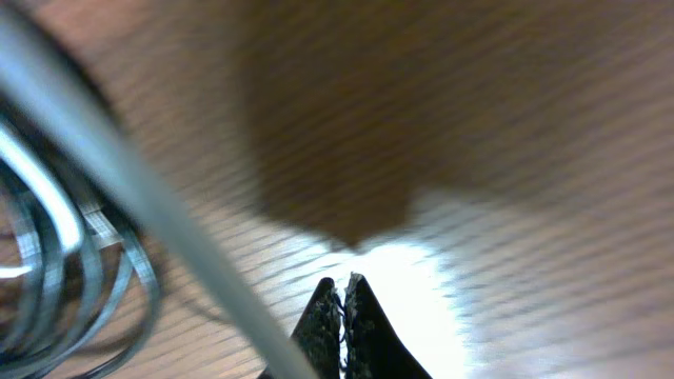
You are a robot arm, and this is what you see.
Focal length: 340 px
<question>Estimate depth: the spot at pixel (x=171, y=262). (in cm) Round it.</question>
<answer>12</answer>
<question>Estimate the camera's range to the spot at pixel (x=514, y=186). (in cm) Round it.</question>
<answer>10</answer>
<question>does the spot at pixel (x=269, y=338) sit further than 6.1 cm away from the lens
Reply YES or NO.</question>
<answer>YES</answer>
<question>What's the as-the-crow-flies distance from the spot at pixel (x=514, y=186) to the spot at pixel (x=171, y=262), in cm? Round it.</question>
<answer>12</answer>
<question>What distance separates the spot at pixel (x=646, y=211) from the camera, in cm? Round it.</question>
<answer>10</answer>
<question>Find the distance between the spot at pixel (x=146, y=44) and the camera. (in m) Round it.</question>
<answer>0.10</answer>
